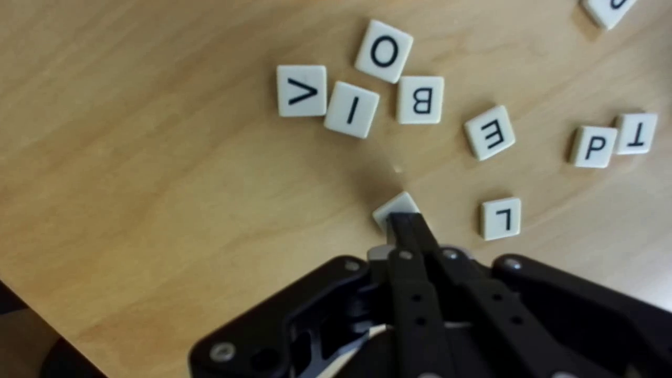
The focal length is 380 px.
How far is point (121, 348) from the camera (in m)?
0.169
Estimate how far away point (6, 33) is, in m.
0.127
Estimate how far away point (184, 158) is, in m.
0.149
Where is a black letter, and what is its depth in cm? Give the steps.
Location: (379, 63)
Edges: (370, 51), (397, 51)
Size in the image = 397 - 370 = 27 px
Actual size ~ 1.0 cm
Distance from the camera = focal length * actual size / size in the image = 380 * 1.0 / 27 = 14.1 cm
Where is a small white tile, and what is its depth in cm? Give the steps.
Location: (388, 42)
Edges: (374, 76), (393, 27)
Size in the image = sqrt((393 - 374)**2 + (76 - 27)**2) = 53 px
Actual size ~ 1.9 cm
Distance from the camera = focal length * actual size / size in the image = 380 * 1.9 / 53 = 13.6 cm
